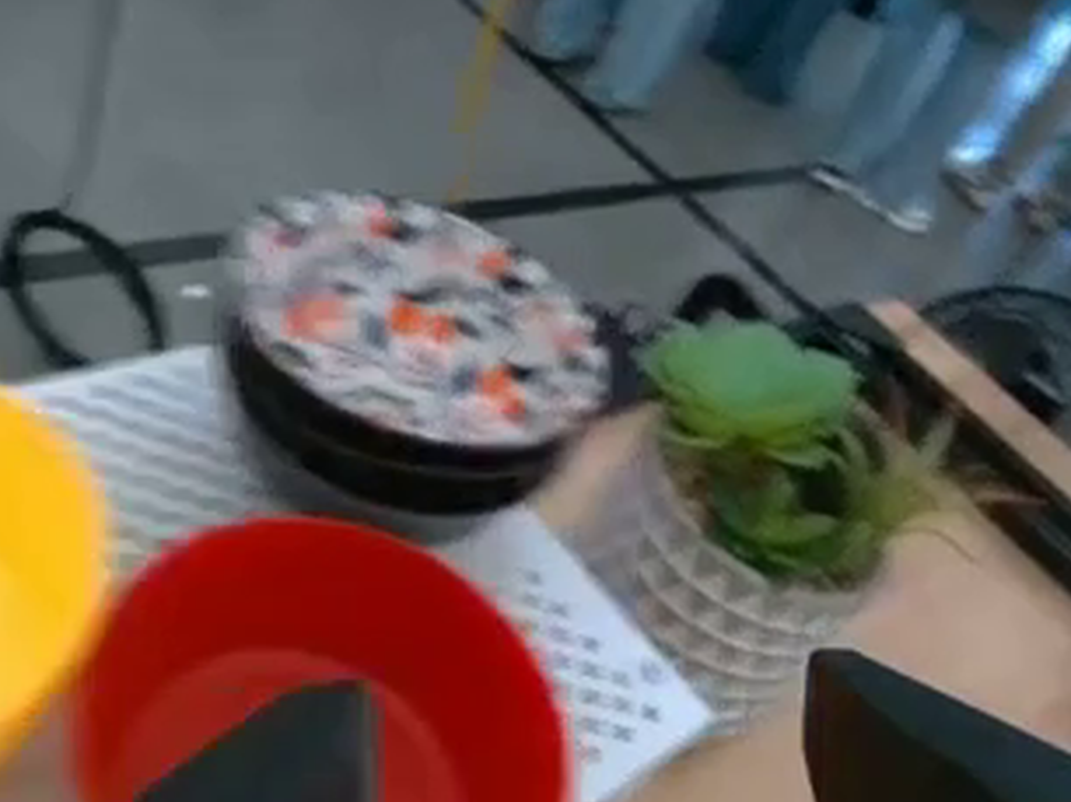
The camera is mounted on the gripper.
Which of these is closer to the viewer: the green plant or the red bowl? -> the red bowl
